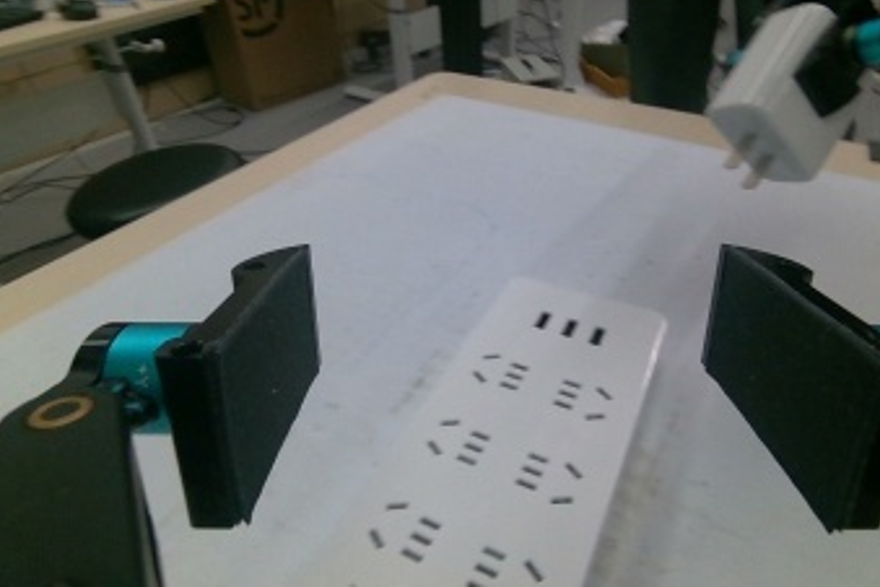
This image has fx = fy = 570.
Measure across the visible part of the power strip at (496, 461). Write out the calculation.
Physical size ≈ 8.6 cm
Edges: (421, 409), (598, 533)
Size in the image = √((598 − 421)² + (533 − 409)²) = 216 px
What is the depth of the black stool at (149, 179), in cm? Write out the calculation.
Physical size ≈ 28.7 cm
Edges: (68, 220), (216, 146)
Size in the image = √((216 − 68)² + (220 − 146)²) = 165 px
Distance from the camera = focal length × physical size ÷ size in the image = 570 × 28.7 ÷ 165 = 99.1 cm
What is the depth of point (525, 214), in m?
0.422
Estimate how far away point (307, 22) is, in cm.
251.2
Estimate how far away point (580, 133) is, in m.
0.533
